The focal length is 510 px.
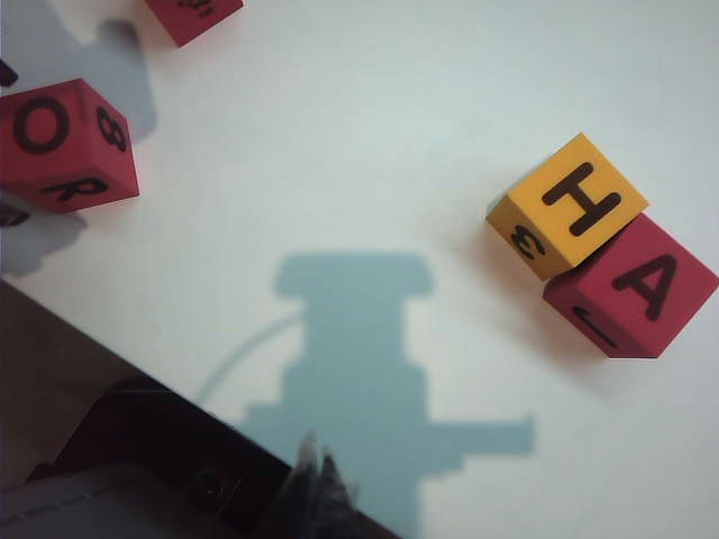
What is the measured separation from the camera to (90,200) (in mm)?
300

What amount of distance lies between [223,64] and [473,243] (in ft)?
0.630

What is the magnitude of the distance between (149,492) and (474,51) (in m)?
0.774

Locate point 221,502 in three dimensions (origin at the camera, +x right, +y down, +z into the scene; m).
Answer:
(-0.240, 0.391, 0.855)

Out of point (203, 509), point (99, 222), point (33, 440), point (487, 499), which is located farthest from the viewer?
point (33, 440)

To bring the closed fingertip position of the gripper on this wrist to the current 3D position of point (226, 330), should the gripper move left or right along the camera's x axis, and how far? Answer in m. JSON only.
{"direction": "left", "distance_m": 0.072}

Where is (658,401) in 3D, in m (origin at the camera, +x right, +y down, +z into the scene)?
(0.163, 0.075, 0.286)

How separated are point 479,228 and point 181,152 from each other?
0.187m

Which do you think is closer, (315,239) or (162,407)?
(315,239)

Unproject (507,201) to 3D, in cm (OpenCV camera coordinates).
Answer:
(7.2, -3.4, 26.2)

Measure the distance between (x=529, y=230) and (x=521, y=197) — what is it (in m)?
0.020

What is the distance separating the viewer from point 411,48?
322mm

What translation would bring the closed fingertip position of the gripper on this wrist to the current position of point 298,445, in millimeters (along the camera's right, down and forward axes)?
(-29, 62, 190)

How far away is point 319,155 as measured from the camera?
0.312 metres

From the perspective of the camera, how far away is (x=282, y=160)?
0.312 meters

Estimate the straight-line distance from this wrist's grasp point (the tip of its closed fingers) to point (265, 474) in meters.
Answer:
0.847

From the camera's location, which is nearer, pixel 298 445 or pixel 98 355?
pixel 298 445

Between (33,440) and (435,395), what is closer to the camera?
(435,395)

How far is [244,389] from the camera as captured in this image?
0.291m

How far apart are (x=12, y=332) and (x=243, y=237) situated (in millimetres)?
1011

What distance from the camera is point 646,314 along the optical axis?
0.802 ft

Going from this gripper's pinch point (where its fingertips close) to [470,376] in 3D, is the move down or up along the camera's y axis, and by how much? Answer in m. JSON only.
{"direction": "down", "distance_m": 0.025}

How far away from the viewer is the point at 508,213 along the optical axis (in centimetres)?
27.1

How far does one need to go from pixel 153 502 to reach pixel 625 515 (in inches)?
27.17

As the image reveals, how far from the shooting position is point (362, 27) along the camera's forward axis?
0.325 m

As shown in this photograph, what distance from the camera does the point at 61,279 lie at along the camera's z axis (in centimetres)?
30.3

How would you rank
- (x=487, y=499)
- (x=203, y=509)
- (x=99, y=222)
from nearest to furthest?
(x=487, y=499) < (x=99, y=222) < (x=203, y=509)
